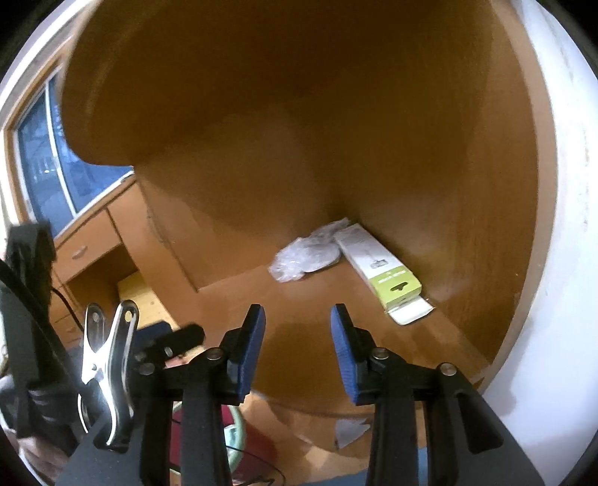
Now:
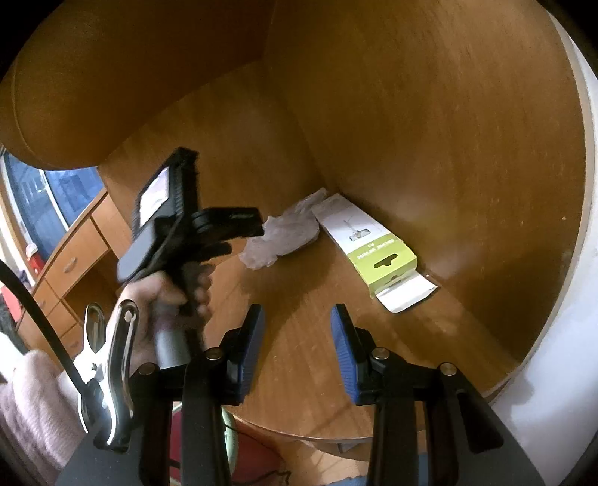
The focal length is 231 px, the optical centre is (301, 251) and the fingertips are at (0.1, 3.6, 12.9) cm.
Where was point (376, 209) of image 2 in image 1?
[391, 243]
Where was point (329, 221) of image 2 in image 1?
[351, 249]
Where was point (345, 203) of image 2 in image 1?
[365, 233]
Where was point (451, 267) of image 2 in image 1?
[446, 295]
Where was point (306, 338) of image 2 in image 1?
[321, 344]
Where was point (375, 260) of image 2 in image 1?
[391, 285]
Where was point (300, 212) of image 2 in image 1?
[324, 236]
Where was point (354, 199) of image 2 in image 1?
[372, 231]
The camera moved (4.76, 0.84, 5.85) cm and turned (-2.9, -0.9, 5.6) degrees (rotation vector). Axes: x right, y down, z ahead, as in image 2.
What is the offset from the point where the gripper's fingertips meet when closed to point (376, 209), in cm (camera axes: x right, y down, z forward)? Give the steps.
In image 1: (391, 243)
Lens distortion: too large to triangulate
Depth by eye ≈ 25.6 cm
Right of the camera ≈ 8.8 cm
Down from the camera ≈ -4.9 cm
From the fingertips = (right, down, depth) - fingertips = (8.8, -4.9, 25.6) - (0.1, 3.6, 12.9) = (8.7, -8.5, 12.7) cm
If I closed now, would that point be between the fingertips? no
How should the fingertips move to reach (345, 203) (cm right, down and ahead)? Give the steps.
In image 1: (365, 233)
Lens distortion: small
With the camera's turn undone = (365, 233) rotated by (2.9, 0.9, -5.6) degrees = (367, 215)
Disparity in x = 367 - 345 = 22 px
Pixels from centre = 367 - 301 = 66 px
Depth = (focal length * move right - pixels from centre * move ahead) / disparity = (231 * 4.76 - 66 * 5.85) / 22 = (1099.56 - 386.1) / 22 = 713.46 / 22 = 32.4 cm
Right of the camera ≈ 6.5 cm
Down from the camera ≈ -7.0 cm
From the fingertips = (right, down, depth) - fingertips = (6.5, -7.0, 32.4) - (0.1, 3.6, 12.9) = (6.4, -10.6, 19.5) cm
If I closed now, would that point be between the fingertips? no
